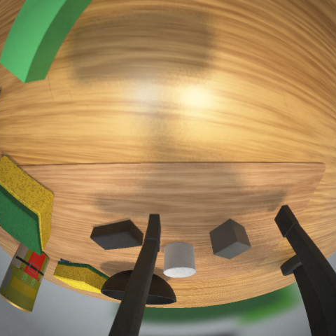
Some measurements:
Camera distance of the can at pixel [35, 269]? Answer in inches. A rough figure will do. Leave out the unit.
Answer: 6
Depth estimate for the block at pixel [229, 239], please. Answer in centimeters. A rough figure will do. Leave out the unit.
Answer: 10
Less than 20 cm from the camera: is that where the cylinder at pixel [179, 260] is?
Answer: Yes
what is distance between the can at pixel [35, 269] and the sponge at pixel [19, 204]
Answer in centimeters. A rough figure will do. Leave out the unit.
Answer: 20
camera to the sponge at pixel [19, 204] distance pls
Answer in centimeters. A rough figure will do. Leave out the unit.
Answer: 8
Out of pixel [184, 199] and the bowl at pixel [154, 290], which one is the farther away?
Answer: bowl at pixel [154, 290]
